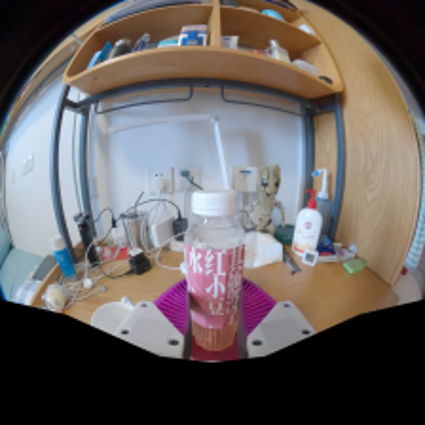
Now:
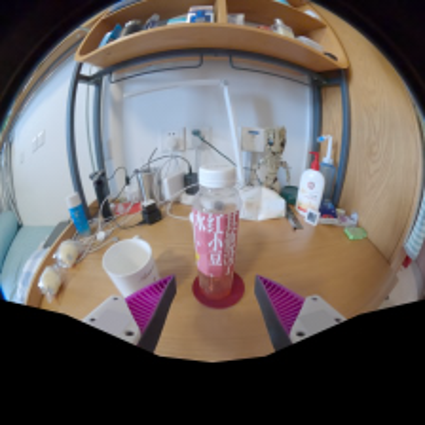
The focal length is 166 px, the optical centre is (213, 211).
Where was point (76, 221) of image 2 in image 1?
[62, 264]
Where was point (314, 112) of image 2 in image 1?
[306, 144]
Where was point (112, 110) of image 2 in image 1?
[99, 145]
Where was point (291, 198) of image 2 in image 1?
[286, 238]
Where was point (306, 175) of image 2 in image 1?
[302, 215]
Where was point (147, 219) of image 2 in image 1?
[135, 269]
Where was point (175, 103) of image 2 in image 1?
[163, 141]
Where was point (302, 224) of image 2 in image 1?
[300, 266]
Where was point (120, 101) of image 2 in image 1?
[106, 135]
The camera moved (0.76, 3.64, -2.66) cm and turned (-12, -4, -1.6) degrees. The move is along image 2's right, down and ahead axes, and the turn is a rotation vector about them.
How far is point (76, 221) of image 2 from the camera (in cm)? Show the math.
Match in image 1: (62, 264)
Lens distortion: too large to triangulate
Depth by eye: about 32.3 cm
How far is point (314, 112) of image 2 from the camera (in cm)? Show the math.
Match in image 1: (306, 144)
Lens distortion: too large to triangulate
Depth by eye: about 47.0 cm
